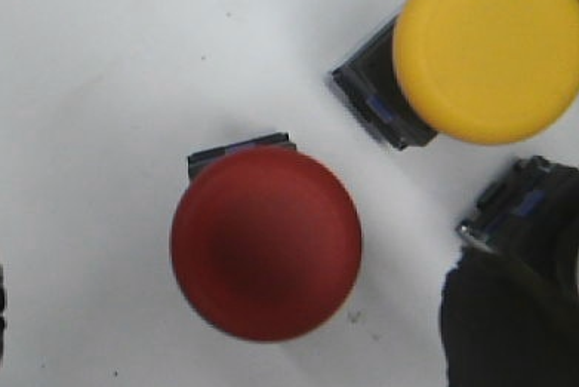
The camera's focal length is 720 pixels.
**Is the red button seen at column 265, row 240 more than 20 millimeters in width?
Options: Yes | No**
Yes

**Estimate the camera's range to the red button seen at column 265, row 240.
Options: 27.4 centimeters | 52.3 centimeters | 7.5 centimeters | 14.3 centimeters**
14.3 centimeters

